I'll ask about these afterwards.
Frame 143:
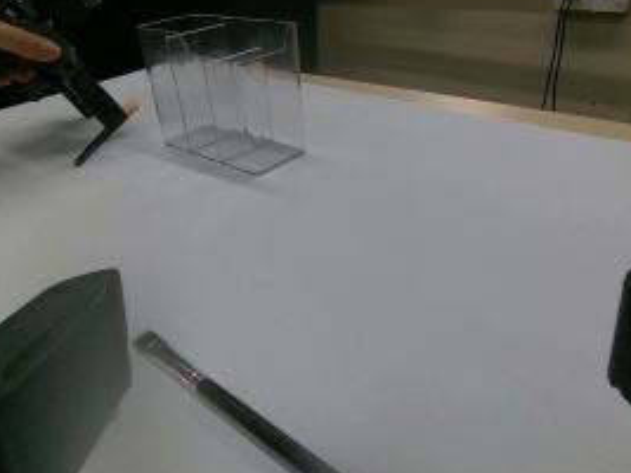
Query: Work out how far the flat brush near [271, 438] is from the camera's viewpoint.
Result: Roughly 7.6 inches.
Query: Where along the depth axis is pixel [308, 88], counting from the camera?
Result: It's 23.0 inches away.
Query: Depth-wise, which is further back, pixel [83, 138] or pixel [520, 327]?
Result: The more distant is pixel [83, 138].
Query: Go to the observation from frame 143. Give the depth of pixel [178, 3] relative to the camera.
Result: I'd say 40.9 inches.
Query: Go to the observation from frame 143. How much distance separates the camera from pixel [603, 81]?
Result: I'd estimate 54.0 inches.
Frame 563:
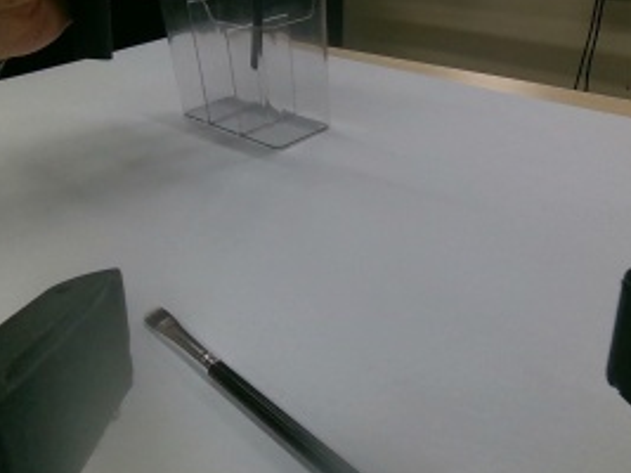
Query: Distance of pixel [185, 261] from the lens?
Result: It's 10.7 inches away.
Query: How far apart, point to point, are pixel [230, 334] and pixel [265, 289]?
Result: Best guess: 1.3 inches.
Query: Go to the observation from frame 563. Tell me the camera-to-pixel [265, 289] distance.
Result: It's about 9.8 inches away.
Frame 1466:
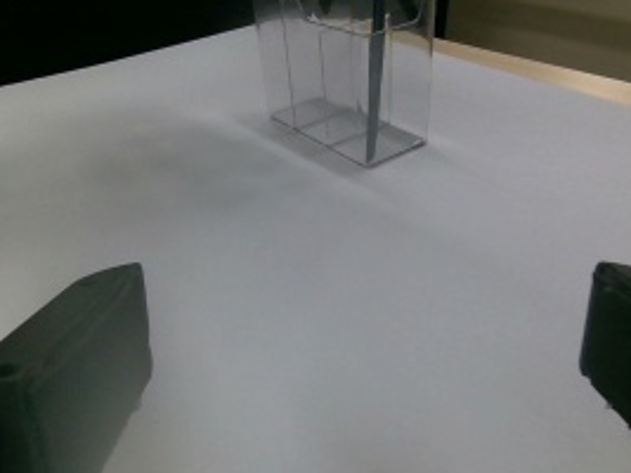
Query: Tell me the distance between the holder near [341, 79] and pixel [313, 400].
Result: Roughly 7.9 inches.
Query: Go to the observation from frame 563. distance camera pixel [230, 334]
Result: 8.8 inches or so.
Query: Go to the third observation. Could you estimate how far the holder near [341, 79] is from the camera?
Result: About 12.5 inches from the camera.
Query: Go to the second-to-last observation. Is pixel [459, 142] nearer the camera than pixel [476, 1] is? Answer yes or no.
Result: Yes.
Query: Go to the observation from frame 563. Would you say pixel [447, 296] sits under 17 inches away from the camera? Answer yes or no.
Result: Yes.
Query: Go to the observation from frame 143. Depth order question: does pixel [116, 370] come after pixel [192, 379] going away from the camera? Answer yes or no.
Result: No.
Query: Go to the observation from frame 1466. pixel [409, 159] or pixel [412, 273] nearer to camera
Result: Should be pixel [412, 273].
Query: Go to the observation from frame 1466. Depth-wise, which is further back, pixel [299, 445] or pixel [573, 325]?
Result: Pixel [573, 325], I'd say.
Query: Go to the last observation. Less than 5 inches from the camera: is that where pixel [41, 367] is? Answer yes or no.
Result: Yes.
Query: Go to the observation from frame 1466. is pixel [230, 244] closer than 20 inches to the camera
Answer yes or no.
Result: Yes.
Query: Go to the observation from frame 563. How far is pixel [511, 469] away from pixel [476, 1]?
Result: Somewhere around 60.5 inches.
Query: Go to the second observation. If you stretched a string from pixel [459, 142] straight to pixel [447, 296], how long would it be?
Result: That's roughly 6.8 inches.
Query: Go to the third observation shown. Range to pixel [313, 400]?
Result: Roughly 7.7 inches from the viewpoint.
